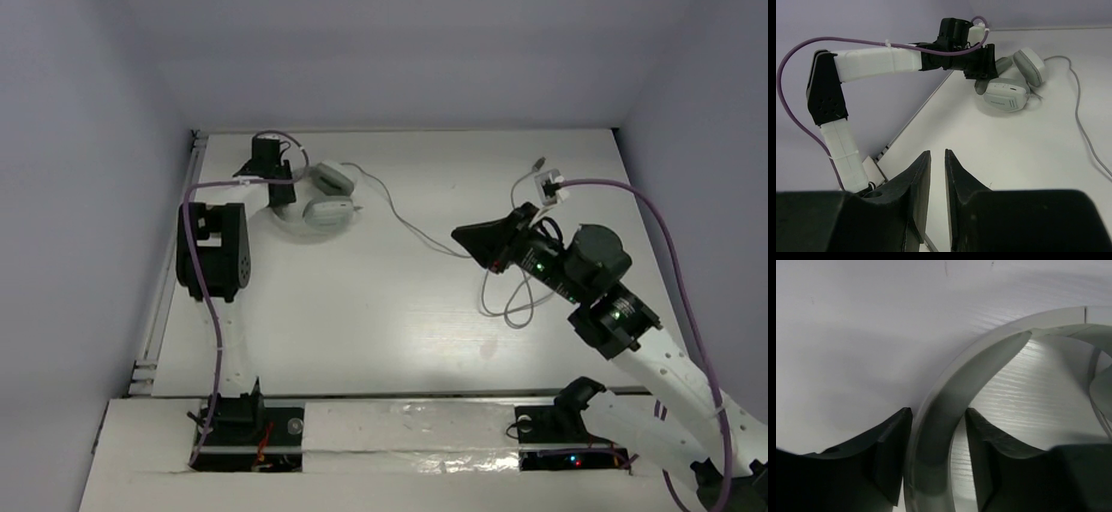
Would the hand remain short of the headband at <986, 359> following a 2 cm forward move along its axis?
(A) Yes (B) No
B
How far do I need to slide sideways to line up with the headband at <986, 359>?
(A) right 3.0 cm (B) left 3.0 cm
A
